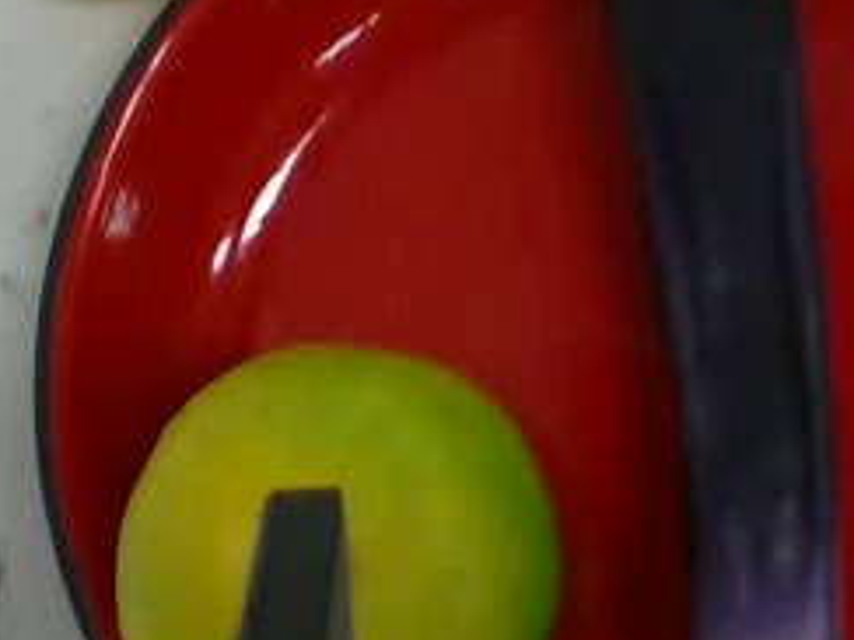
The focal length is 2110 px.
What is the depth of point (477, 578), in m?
0.371
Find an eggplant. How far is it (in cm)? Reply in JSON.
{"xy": [701, 22], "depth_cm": 40.7}
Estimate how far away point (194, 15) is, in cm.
42.4
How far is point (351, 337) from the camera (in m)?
0.437
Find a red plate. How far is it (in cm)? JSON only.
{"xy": [362, 138], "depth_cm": 44.3}
